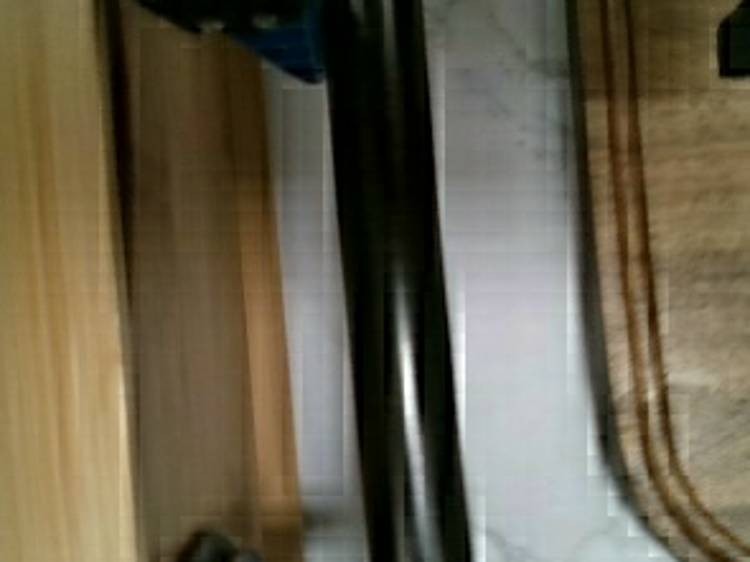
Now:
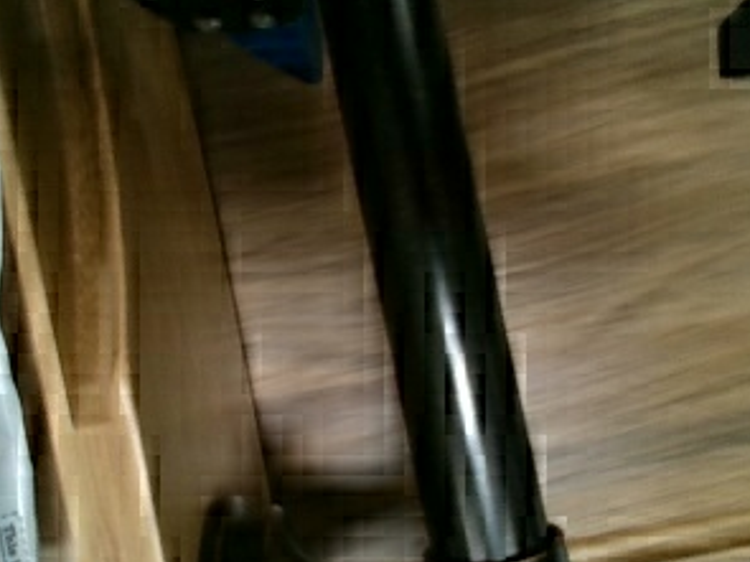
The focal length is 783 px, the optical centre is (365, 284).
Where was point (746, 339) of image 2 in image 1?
out of view
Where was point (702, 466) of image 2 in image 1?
out of view
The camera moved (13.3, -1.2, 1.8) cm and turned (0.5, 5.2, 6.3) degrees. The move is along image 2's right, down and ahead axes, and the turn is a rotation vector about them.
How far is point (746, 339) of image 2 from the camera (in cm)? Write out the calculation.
Same point in image 1: out of view, so can't triangulate
Depth by eye ≈ 20.7 cm
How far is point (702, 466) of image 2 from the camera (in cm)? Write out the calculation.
Same point in image 1: out of view, so can't triangulate
Depth by eye ≈ 20.7 cm
